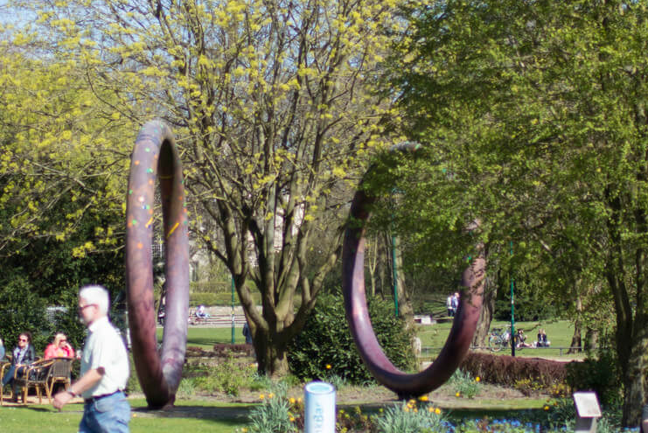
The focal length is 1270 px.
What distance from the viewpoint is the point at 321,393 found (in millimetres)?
10150

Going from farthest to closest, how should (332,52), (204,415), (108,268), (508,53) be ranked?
(108,268), (332,52), (204,415), (508,53)

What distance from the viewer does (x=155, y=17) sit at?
23.9m

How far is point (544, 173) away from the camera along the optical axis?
48.3 feet

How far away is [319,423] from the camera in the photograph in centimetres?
1022

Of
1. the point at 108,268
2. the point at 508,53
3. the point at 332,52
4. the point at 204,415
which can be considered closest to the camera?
the point at 508,53

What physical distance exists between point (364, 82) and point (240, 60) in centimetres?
231

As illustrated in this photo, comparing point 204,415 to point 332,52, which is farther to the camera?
point 332,52

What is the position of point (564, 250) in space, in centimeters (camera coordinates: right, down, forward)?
(276, 38, 1509)

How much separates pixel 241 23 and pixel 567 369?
8277 mm

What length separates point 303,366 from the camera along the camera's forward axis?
2478 cm

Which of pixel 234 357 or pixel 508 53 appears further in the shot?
pixel 234 357

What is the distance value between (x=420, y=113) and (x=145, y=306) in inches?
231

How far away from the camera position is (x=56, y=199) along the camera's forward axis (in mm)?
24240

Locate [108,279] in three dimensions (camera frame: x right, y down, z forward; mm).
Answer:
(-4766, 1401, 27782)

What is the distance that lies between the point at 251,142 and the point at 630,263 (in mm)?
10220

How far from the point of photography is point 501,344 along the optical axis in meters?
49.9

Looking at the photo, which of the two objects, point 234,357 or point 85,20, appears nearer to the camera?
point 85,20

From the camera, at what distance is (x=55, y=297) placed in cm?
2762

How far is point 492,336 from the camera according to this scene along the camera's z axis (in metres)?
56.0

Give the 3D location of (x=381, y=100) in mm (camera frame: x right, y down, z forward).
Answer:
(961, -1959, 21487)

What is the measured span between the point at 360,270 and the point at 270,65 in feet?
19.1

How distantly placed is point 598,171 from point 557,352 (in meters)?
29.1
